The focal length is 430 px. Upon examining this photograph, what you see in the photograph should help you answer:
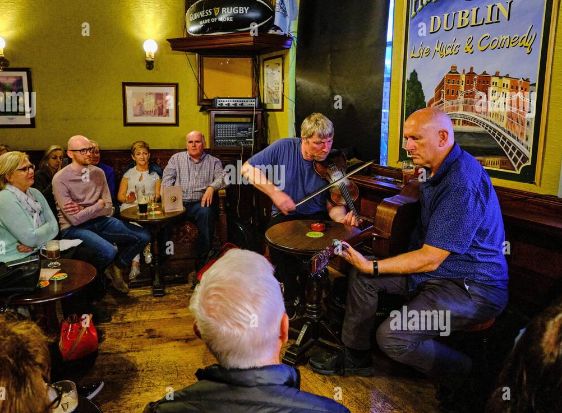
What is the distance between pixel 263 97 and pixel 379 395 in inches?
178

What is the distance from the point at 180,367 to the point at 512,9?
3227 millimetres

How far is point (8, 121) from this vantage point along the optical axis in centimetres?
569

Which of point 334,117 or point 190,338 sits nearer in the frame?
point 190,338

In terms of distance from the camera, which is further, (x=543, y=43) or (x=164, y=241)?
(x=164, y=241)

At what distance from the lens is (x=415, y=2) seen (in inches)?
144

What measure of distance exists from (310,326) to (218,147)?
3231 millimetres

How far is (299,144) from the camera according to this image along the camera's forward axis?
367cm

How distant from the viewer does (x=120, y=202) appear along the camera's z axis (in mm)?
4979

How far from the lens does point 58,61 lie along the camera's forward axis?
5.72 m

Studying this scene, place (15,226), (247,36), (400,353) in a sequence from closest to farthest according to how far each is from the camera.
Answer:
(400,353)
(15,226)
(247,36)

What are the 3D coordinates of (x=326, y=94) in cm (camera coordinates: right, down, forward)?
(50, -124, 479)

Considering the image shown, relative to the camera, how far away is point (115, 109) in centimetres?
600

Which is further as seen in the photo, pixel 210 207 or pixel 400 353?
pixel 210 207

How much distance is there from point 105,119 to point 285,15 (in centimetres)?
295

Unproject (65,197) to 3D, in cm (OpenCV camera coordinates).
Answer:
(-203, -8, 392)

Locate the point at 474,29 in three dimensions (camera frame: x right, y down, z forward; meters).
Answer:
(1.37, -1.26, 3.12)

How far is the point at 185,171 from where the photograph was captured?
15.9 ft

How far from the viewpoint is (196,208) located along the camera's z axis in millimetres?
4688

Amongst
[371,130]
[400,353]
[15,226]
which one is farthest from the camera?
[371,130]

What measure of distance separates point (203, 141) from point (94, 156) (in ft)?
4.21

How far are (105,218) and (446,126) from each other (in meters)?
3.29

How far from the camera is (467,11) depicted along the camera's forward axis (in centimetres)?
317
